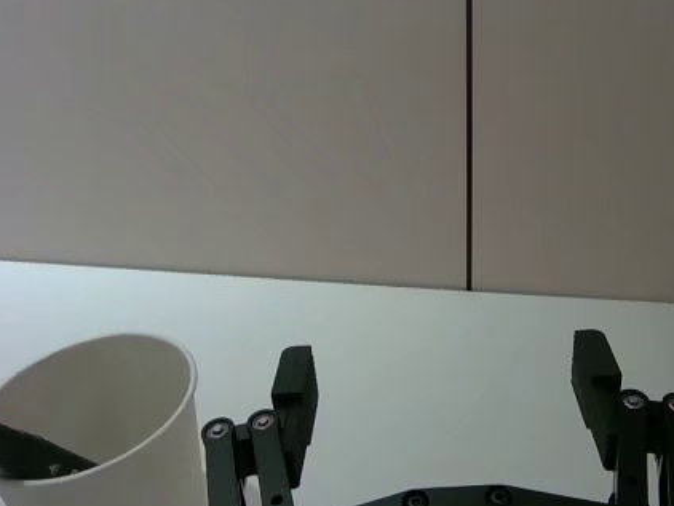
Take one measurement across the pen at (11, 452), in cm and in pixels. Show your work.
Actual size ≈ 1.7 cm
Edge pixels: (2, 477), (19, 432)
Size in pixels = √((19 − 2)² + (477 − 432)²) = 48 px
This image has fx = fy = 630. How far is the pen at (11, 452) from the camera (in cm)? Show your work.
Depth = focal length × actual size ÷ size in pixels = 630 × 1.7 ÷ 48 = 22.3 cm
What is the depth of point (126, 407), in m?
0.317
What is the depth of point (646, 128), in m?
0.453
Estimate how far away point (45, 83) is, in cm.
50.8
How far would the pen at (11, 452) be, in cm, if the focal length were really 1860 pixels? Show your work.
Depth = focal length × actual size ÷ size in pixels = 1860 × 1.7 ÷ 48 = 65.9 cm
